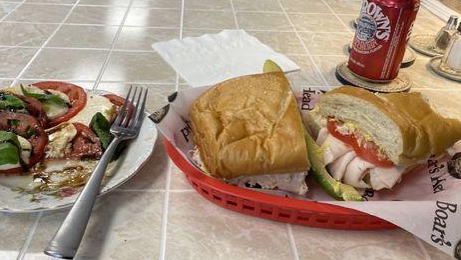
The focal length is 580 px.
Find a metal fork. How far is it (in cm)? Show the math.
Location: (91, 188)
Endpoints: (57, 256), (143, 90)
Size in the image = √((143 - 57)² + (256 - 90)²) = 187 px
True size ≈ 16.4 cm
Depth = focal length · true size / size in the image = 580 · 16.4 / 187 = 50.9 cm
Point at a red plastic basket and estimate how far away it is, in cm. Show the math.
Location: (273, 202)
Endpoints: (172, 160), (395, 226)
Size in the image = √((395 - 172)² + (226 - 160)²) = 233 px
True size ≈ 21.2 cm
Depth = focal length · true size / size in the image = 580 · 21.2 / 233 = 52.8 cm
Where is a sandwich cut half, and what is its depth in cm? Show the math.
Location: (251, 133)
Endpoints: (210, 89), (306, 190)
Size in the image = √((306 - 210)² + (190 - 89)²) = 139 px
True size ≈ 13.4 cm
Depth = focal length · true size / size in the image = 580 · 13.4 / 139 = 55.9 cm
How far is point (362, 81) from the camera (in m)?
0.78
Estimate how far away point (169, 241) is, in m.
0.52
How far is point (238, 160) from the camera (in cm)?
52.7
